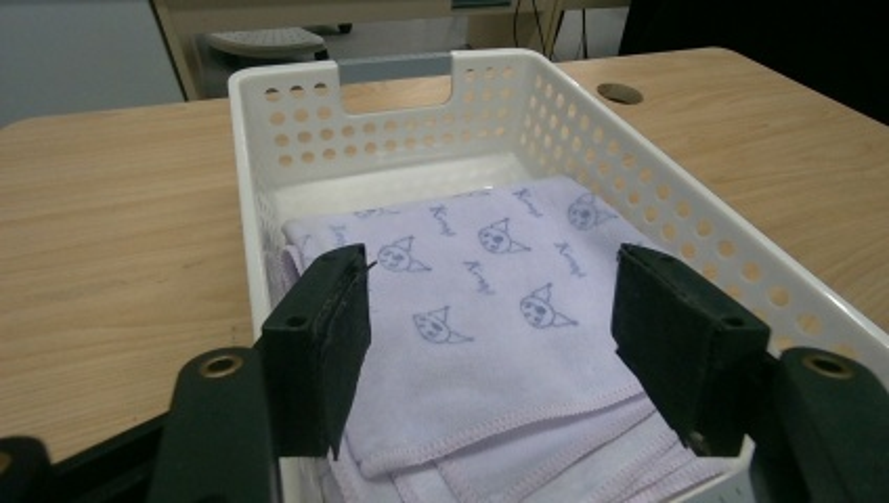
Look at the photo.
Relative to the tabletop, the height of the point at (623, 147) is 7.3 centimeters.
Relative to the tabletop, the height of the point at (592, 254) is 3.1 centimeters.
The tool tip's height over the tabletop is 12.3 centimeters.
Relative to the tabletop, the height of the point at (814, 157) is 0.0 centimeters.
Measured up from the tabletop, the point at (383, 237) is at 3.2 centimeters.
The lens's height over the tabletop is 20.8 centimeters.
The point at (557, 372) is 2.6 centimeters above the tabletop.
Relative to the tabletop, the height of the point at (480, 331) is 3.2 centimeters.
